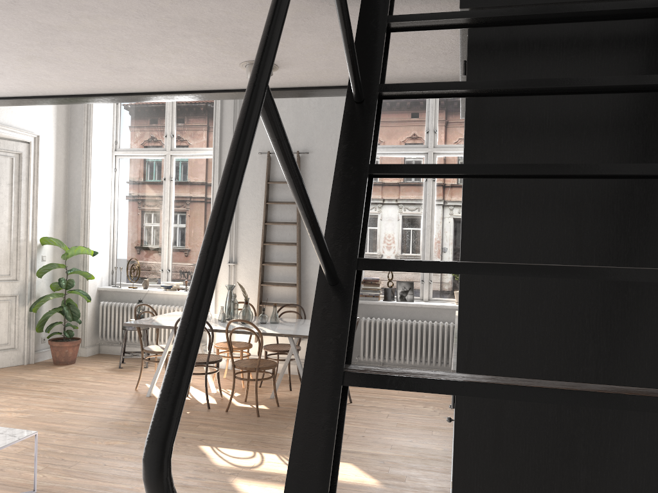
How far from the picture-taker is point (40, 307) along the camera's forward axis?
7.44m

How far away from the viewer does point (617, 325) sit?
1537 mm

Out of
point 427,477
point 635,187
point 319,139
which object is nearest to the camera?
point 635,187

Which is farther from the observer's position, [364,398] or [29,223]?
[29,223]

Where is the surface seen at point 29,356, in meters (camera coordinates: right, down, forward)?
(-3.82, 1.34, 7.27)

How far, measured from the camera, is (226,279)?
7.35m

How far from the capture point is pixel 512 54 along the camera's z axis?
5.23 feet

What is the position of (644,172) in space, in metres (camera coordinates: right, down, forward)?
(0.65, -0.16, 1.17)

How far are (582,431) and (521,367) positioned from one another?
0.76ft

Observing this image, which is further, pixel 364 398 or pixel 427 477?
pixel 364 398

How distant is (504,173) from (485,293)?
0.48 m

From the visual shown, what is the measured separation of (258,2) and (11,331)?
6620 millimetres

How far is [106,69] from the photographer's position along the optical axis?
2.77 metres

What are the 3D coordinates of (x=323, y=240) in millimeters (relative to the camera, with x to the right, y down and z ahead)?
(-10, -20, 1032)

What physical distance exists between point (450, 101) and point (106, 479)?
569 cm

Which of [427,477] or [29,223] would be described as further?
[29,223]

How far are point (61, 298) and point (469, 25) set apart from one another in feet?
24.9

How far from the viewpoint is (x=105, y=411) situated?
5.39m

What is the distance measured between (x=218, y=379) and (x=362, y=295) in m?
2.16

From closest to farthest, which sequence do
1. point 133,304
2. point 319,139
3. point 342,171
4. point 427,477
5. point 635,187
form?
point 342,171, point 635,187, point 427,477, point 319,139, point 133,304

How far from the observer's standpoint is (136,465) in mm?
4132

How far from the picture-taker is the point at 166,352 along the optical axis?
19.3 feet

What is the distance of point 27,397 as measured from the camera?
227 inches
